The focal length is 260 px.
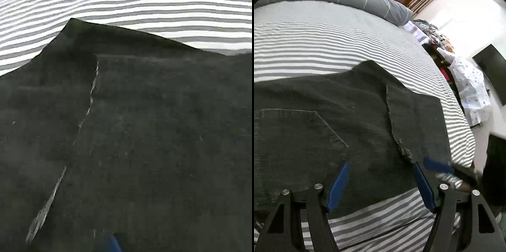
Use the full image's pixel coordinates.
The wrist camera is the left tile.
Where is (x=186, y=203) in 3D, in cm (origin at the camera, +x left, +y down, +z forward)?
(-3.4, 3.9, 13.4)

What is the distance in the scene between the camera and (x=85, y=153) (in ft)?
0.535

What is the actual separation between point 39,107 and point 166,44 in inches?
4.36

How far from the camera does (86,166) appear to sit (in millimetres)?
158

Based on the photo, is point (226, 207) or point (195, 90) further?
point (195, 90)

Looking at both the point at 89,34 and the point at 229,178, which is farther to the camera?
the point at 89,34

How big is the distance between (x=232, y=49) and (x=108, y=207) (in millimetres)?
165

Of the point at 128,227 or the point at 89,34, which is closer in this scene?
the point at 128,227

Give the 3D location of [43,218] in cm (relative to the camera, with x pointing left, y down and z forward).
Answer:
(4.7, 5.4, 14.3)

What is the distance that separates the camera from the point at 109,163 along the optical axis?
0.156 m

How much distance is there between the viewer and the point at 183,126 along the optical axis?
0.524 feet

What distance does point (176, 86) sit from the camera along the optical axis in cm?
17.6

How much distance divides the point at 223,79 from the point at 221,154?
0.054 metres

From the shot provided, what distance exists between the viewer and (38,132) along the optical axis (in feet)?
0.598

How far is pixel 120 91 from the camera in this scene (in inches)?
7.31

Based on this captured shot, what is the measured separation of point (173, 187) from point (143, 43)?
0.114 meters

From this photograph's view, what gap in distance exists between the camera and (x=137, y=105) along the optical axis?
0.575ft
